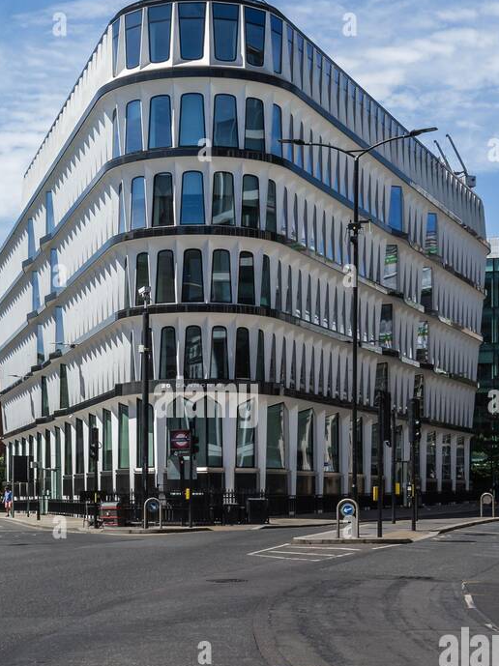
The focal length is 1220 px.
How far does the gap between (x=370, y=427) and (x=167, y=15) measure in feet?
94.5

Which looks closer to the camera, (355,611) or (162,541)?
(355,611)

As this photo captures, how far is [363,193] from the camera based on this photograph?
7567 cm

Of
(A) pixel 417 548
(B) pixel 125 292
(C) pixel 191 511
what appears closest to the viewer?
(A) pixel 417 548

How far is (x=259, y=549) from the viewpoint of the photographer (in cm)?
3173

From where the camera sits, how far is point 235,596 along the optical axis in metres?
17.8

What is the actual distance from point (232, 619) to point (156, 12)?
50.1 meters

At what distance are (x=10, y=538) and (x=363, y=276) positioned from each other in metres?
38.7

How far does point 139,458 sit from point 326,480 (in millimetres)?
12143

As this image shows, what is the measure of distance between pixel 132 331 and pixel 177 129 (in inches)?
396

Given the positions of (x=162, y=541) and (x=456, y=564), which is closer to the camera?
(x=456, y=564)

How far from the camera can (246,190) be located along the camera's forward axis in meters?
60.6

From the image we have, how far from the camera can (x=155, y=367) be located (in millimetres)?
59321

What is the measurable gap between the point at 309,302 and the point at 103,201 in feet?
40.6

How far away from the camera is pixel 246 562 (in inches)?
1039

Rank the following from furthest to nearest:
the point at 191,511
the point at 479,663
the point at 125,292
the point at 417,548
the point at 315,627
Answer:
the point at 125,292, the point at 191,511, the point at 417,548, the point at 315,627, the point at 479,663

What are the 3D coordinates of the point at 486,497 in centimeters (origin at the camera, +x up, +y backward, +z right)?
(-808, -5987, 1168)

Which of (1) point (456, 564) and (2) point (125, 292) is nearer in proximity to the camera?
(1) point (456, 564)

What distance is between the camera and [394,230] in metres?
80.7

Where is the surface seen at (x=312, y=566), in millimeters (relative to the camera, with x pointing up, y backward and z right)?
(-4836, -24954, 1317)

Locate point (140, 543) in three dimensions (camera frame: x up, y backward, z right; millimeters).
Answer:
(-6261, -35790, -3236)

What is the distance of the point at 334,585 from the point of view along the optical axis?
20.1 m

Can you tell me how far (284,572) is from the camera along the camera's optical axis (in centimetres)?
2313
